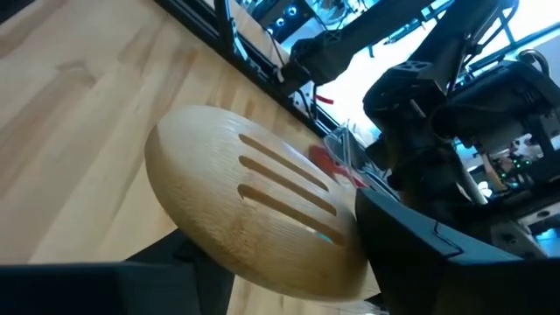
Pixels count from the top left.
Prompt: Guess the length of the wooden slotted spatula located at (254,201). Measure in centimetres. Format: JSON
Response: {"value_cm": 7.6}

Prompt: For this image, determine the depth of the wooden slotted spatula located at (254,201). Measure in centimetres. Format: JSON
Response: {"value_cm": 7.3}

